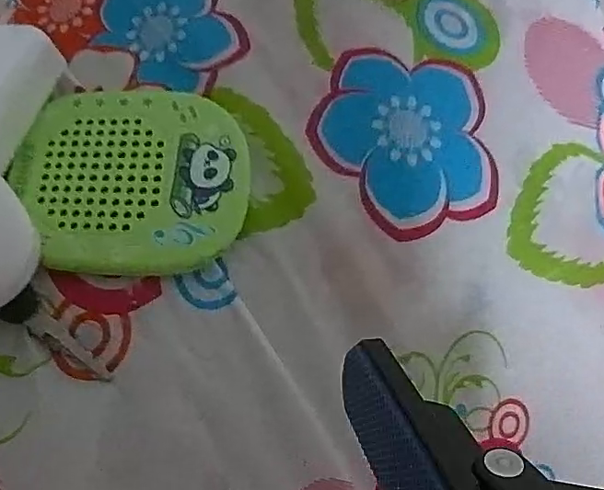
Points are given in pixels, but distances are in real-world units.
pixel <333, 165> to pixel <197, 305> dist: 74 millimeters.
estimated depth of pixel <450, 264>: 209 millimeters.
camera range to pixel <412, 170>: 219 millimeters.
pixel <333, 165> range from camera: 216 millimeters.
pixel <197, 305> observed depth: 193 millimeters.
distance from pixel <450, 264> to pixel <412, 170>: 39 millimeters.
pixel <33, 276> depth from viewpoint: 188 millimeters.
